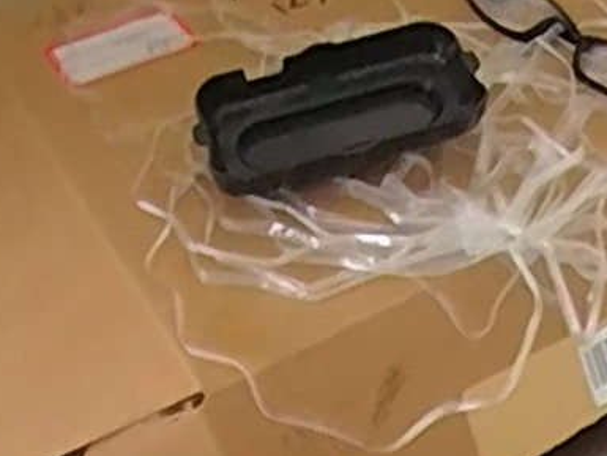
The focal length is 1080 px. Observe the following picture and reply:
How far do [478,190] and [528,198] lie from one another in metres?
0.022

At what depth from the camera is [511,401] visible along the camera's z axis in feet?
1.348

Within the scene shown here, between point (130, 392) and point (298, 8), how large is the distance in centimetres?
22.5

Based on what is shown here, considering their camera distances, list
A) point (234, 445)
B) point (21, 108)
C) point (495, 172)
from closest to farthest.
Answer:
point (234, 445), point (495, 172), point (21, 108)

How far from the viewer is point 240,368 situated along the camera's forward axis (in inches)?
14.55

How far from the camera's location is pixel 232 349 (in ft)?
1.236

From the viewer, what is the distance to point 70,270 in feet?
1.326

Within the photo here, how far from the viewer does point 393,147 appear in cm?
42.7

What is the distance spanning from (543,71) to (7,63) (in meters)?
0.231

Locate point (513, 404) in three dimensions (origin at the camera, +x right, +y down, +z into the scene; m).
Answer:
(0.080, 0.068, 0.411)

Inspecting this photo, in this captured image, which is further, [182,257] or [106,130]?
[106,130]

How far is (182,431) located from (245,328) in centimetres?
4.2

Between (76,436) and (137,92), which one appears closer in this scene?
(76,436)

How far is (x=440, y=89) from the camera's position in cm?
43.7

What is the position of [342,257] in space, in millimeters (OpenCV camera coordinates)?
(14, 11, 392)

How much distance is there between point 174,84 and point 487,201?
16.4cm

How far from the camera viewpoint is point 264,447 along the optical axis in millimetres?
370

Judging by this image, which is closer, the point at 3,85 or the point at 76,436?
the point at 76,436

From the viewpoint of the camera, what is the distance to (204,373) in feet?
1.212

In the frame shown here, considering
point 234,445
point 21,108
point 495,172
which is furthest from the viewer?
point 21,108

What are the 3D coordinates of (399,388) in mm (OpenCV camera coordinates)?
(35, 58, 390)

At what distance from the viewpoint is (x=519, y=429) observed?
41.5cm

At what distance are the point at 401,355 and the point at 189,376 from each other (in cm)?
7.6
